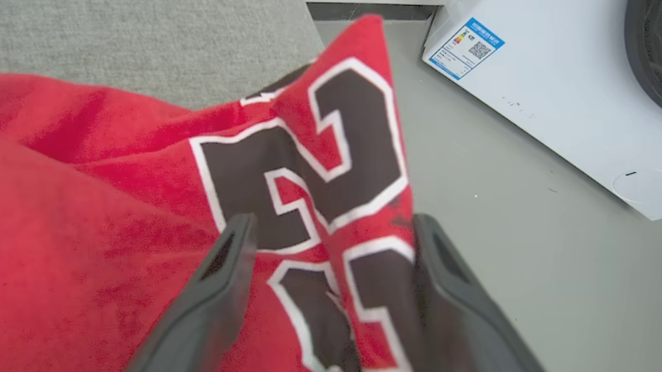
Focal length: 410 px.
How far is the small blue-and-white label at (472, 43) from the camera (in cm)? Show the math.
Actual span ≈ 10.9 cm
Edge pixels: (443, 71), (489, 29)
Span in the image = √((489 - 443)² + (71 - 29)²) = 62 px
Depth = focal length · actual span / span in the image = 410 · 10.9 / 62 = 72.1 cm
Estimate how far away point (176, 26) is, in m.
0.163
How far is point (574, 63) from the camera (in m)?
0.676
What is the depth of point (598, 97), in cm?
70.9
